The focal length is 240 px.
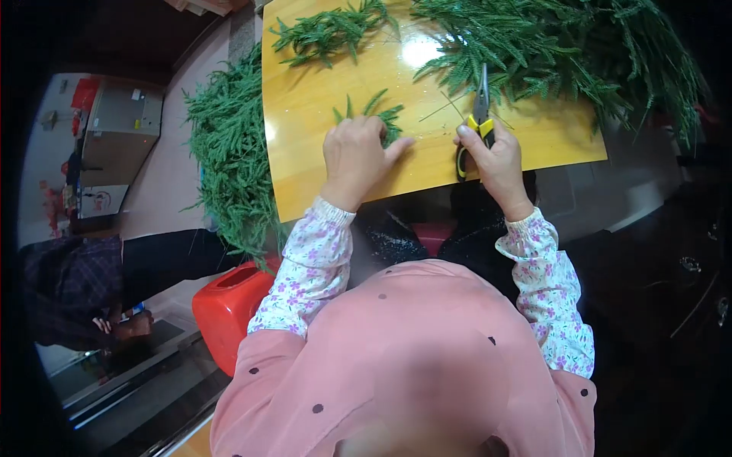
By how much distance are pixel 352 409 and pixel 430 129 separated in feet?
1.142

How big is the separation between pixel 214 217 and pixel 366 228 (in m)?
0.508

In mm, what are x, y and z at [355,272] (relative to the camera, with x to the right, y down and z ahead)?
(-39, 69, 407)

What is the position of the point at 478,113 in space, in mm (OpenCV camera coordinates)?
(116, -139, 229)

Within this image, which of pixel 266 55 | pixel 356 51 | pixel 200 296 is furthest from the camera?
pixel 200 296

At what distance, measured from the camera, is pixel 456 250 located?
426 mm

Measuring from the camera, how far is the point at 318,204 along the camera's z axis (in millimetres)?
279

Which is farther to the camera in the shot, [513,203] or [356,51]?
[356,51]

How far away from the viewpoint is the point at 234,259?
0.710 meters

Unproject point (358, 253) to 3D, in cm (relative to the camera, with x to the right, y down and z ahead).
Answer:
(-3.3, 3.6, 41.0)

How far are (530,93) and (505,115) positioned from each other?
0.055 metres

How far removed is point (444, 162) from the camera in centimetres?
31.3

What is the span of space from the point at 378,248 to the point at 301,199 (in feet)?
0.532

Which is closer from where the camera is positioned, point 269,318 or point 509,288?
point 269,318

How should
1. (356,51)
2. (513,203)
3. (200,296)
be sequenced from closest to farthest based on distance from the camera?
(513,203) → (356,51) → (200,296)

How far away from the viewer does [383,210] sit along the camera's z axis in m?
0.435

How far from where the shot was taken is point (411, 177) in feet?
1.073

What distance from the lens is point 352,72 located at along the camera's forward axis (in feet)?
1.041

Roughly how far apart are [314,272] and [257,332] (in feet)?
0.353

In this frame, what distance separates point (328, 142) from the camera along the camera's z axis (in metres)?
0.278

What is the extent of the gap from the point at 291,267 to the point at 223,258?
582 mm

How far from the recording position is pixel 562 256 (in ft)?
0.792

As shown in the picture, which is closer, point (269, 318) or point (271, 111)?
point (269, 318)
